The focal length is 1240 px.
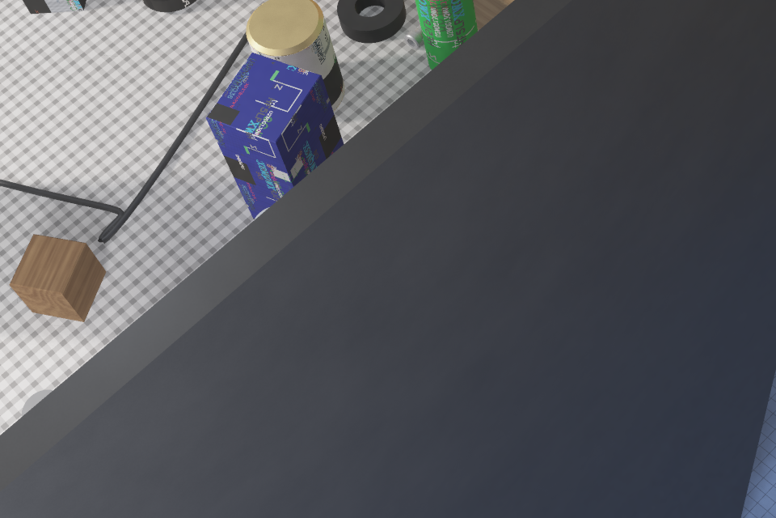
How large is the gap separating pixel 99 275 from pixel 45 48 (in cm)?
31.5

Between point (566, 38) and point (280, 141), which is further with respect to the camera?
point (280, 141)

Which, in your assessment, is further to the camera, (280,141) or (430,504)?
(280,141)

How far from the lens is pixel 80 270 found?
1122 mm

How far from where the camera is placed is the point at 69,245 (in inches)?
44.23

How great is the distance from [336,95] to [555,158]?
1.972 feet

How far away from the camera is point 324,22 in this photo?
3.764 ft

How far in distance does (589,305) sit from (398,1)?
0.562 meters

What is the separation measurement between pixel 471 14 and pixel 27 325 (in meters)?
0.505

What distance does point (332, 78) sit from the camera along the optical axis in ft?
3.901

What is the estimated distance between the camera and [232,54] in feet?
4.182

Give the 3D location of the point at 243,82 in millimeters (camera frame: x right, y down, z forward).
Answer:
(-116, -141, 996)

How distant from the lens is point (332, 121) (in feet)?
3.389

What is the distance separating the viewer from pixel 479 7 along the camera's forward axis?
4.548ft

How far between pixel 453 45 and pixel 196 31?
300mm

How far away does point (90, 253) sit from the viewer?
1.135 metres

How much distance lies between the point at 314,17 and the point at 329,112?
0.522 ft

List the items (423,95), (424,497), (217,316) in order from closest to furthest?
1. (217,316)
2. (423,95)
3. (424,497)

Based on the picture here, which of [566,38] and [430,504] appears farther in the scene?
[430,504]

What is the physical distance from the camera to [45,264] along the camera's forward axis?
1117mm

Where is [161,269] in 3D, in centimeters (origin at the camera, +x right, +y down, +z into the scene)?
(-21.2, 1.0, 116.0)

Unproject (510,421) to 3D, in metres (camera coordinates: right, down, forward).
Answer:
(0.081, 0.107, 0.819)

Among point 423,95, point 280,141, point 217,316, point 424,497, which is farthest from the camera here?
point 280,141
